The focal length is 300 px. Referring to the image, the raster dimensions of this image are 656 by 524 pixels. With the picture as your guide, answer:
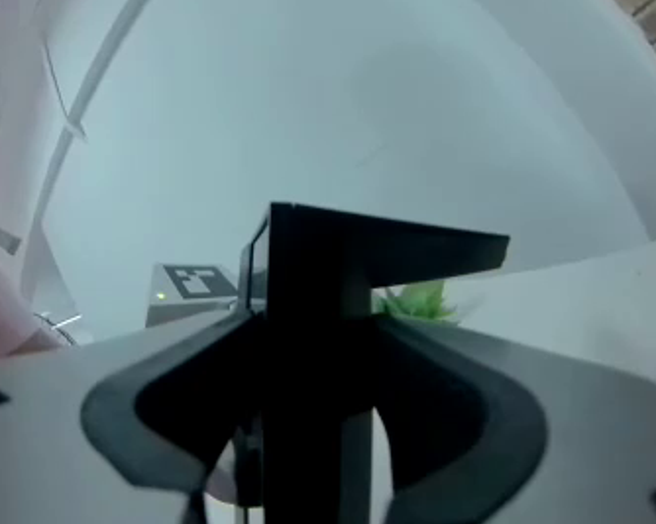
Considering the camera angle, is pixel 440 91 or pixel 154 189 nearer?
pixel 440 91

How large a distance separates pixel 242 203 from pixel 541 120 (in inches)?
31.87

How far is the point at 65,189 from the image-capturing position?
4.102ft

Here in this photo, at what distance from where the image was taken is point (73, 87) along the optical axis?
927 millimetres

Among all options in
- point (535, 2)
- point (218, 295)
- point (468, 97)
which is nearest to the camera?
point (218, 295)

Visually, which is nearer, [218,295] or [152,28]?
[218,295]

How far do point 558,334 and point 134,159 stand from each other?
1.292 m

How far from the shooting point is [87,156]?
108.6 centimetres

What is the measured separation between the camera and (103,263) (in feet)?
4.232

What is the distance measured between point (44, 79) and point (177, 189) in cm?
126.0

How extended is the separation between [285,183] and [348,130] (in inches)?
9.09

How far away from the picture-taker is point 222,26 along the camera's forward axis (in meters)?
0.661

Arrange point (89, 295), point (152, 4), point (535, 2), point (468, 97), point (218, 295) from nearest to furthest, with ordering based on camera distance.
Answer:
point (218, 295)
point (535, 2)
point (468, 97)
point (152, 4)
point (89, 295)

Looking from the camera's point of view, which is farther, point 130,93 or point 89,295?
point 89,295

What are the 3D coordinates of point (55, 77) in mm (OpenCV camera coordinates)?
(-1424, -834, 964)

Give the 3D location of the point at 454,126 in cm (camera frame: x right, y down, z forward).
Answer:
(29.0, -28.5, 58.6)

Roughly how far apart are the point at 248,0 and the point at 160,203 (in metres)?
0.775

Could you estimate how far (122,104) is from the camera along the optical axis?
0.902m

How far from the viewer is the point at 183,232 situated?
0.997m

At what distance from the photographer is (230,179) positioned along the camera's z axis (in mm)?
846

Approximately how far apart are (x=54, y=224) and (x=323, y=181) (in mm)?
1801

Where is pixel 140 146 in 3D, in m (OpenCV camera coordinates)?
(-0.718, -0.400, 0.936)

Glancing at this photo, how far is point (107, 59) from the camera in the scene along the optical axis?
0.851 meters
